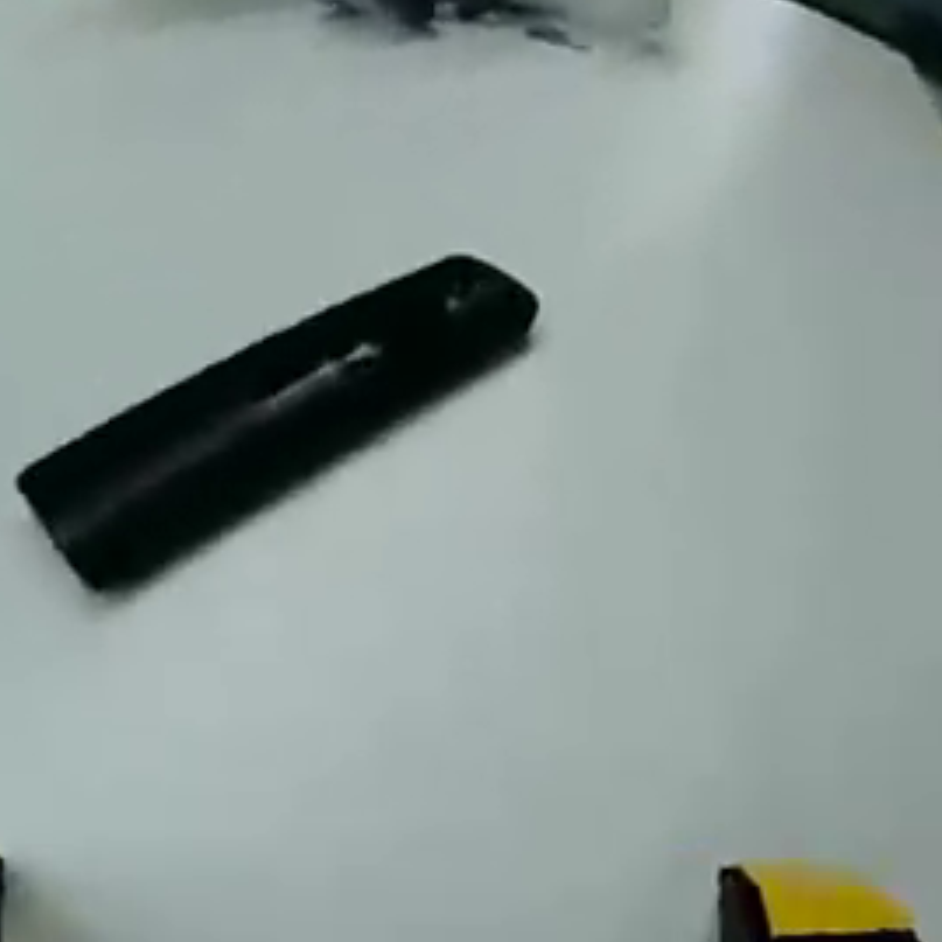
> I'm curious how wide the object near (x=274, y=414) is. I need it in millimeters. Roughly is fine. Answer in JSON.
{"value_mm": 38}
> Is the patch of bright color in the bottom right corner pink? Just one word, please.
Yellow
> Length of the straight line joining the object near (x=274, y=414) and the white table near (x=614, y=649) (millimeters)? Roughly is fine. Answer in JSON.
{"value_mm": 97}
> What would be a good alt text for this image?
A slim black object rests diagonally on a pale tabletop, seen from a gripper's camera.
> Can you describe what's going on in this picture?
A long, dark object with rounded corners and a shiny streak lies at an angle on a smooth, pale surface. Part of a yellow and black gripper shows at the bottom right, and something dark and blurry is cut off at the top edge.
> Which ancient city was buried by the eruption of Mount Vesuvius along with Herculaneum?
Pompeii, in AD 79
